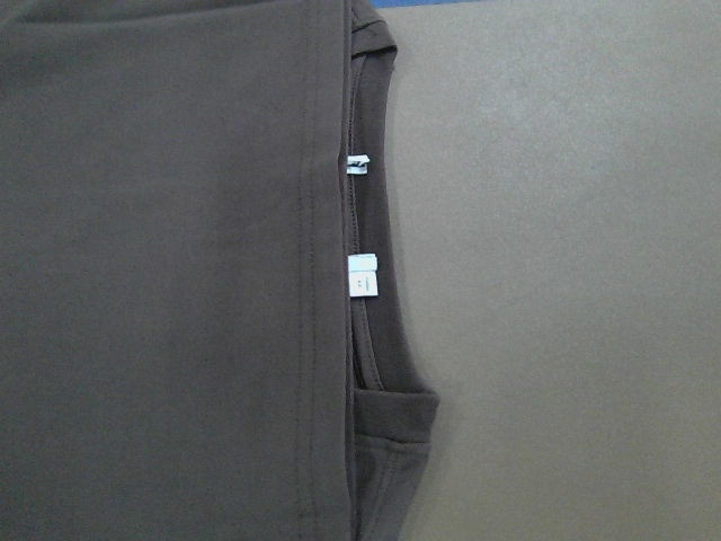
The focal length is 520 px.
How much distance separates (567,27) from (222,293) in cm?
20.8

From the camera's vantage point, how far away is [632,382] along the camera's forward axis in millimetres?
200

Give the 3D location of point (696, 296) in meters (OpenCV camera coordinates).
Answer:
(0.133, 0.011, 0.207)

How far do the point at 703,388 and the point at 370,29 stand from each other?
21.8 centimetres

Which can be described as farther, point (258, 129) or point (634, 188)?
point (258, 129)

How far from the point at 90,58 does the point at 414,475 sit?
27.2cm

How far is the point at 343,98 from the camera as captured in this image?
0.253 metres

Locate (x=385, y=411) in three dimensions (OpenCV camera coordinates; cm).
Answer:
(0.9, 5.6, 20.4)

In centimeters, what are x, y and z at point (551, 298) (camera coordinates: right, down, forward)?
(7.8, 1.2, 21.4)

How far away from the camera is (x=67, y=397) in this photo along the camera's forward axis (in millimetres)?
228

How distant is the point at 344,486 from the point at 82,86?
0.245 metres

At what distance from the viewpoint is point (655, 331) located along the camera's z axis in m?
0.205

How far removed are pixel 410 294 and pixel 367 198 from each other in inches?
1.93

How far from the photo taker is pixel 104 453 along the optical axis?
0.218 m

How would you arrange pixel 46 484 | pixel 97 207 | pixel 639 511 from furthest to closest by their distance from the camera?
pixel 97 207, pixel 46 484, pixel 639 511

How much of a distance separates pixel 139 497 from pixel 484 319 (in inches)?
6.22

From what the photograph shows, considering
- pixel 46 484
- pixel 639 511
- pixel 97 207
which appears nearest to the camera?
pixel 639 511

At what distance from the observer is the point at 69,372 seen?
9.10 inches

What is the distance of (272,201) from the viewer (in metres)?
0.243

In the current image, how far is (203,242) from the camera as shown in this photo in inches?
9.51

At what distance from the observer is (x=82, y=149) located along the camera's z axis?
0.878ft

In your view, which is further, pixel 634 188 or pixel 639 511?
pixel 634 188
